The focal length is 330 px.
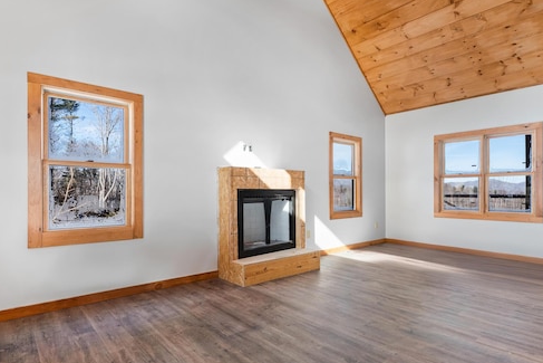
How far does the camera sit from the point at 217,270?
13.6ft

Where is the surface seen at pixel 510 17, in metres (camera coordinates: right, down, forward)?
(2.99, -2.05, 4.00)

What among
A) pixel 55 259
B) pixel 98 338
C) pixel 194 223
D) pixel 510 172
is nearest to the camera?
pixel 98 338

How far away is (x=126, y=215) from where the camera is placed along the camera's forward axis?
3.60m

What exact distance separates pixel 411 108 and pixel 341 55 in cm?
173

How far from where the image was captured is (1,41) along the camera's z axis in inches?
117

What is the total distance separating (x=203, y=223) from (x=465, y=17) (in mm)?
4316

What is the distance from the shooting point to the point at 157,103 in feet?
12.3

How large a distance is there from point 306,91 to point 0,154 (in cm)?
382

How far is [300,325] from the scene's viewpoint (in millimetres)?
2592

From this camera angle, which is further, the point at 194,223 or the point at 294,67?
the point at 294,67

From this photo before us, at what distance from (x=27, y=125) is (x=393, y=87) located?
541 cm

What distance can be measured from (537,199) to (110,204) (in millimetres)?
5649

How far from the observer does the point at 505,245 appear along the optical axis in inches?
193

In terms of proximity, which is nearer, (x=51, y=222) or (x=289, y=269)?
(x=51, y=222)

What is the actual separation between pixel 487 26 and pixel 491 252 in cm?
335

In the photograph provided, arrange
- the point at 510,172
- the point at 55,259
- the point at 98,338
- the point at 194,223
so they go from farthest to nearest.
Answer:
the point at 510,172, the point at 194,223, the point at 55,259, the point at 98,338

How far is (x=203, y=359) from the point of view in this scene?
6.96ft

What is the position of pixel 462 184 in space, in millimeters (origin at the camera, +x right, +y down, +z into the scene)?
(3340, 60, 5579)

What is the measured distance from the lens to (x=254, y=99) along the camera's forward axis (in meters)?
4.57

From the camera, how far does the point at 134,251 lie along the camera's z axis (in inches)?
141

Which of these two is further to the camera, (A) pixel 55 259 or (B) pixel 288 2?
(B) pixel 288 2

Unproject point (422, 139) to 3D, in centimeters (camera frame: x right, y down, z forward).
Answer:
(284, -79, 607)
